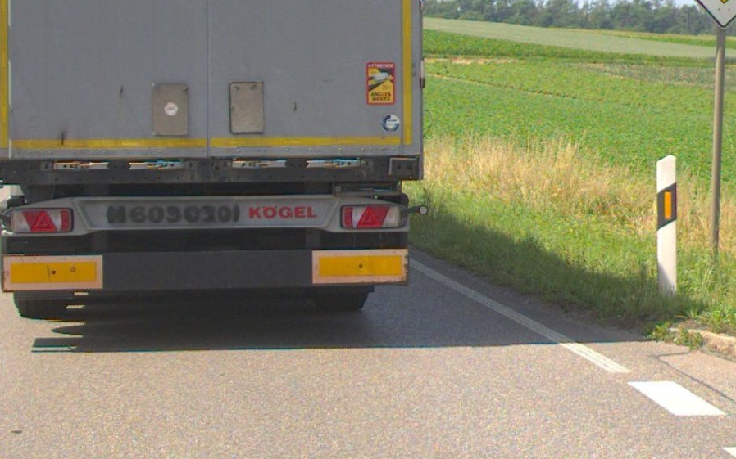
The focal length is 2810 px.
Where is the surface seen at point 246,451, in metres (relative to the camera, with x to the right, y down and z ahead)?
(-0.52, 0.95, 12.20)

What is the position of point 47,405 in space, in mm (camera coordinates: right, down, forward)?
(-1583, 865, 14040)

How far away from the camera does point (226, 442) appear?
12524 millimetres

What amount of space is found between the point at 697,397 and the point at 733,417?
2.79ft

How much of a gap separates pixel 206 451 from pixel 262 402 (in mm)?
1962

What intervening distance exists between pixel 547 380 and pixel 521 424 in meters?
1.80

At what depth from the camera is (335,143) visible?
15950 millimetres

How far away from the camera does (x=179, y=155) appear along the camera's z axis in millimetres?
15920

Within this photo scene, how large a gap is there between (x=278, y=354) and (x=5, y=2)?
2.62 metres

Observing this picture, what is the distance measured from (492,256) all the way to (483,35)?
8.47 metres

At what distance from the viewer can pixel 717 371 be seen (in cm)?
1549

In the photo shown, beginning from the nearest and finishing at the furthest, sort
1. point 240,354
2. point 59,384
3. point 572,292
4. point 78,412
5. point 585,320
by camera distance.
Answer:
point 78,412
point 59,384
point 240,354
point 585,320
point 572,292

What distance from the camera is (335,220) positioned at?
16219mm

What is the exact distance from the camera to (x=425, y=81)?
51.9 ft

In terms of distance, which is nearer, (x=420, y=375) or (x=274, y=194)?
(x=420, y=375)

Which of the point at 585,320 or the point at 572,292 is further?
the point at 572,292

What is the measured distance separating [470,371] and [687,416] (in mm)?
2327

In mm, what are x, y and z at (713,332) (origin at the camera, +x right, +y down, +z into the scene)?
(2040, 608, 16565)

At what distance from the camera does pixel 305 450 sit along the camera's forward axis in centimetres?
1221

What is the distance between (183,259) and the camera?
17.1 m

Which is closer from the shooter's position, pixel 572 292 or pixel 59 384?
pixel 59 384

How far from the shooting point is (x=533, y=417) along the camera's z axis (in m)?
13.4

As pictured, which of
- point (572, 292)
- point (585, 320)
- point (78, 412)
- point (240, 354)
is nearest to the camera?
point (78, 412)
